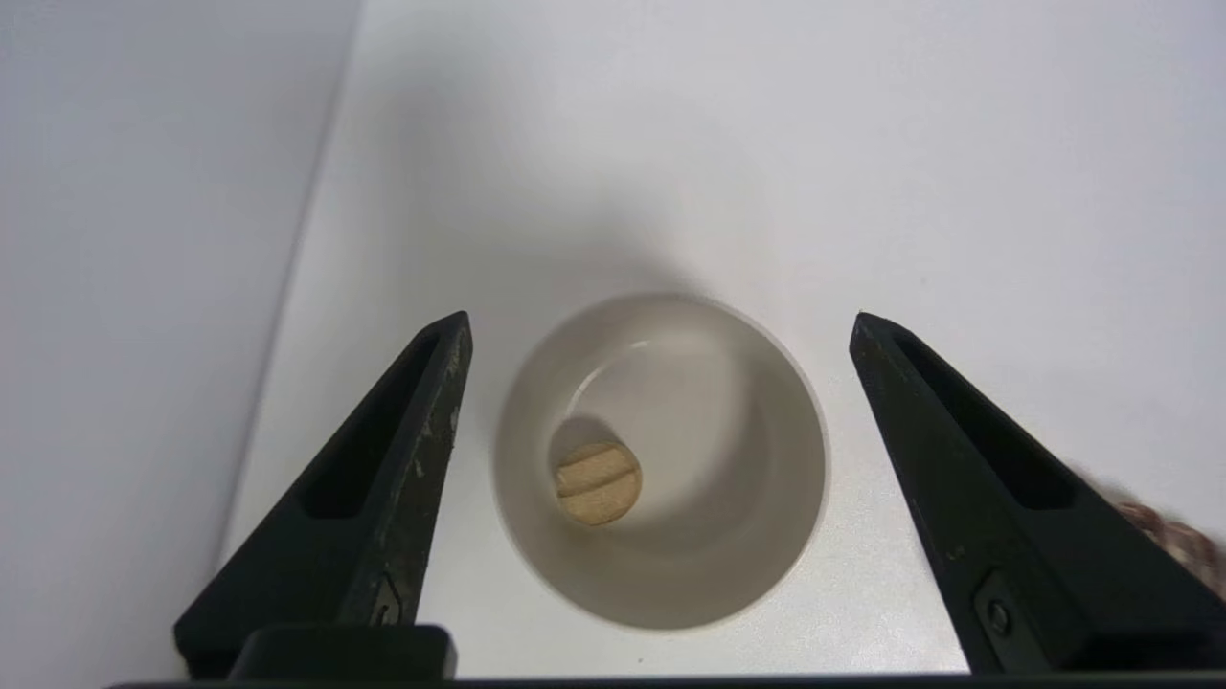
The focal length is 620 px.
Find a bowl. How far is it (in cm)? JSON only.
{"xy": [657, 376], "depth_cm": 26.3}
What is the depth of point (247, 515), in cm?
29.2
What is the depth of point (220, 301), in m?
0.266
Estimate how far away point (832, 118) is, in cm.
26.8
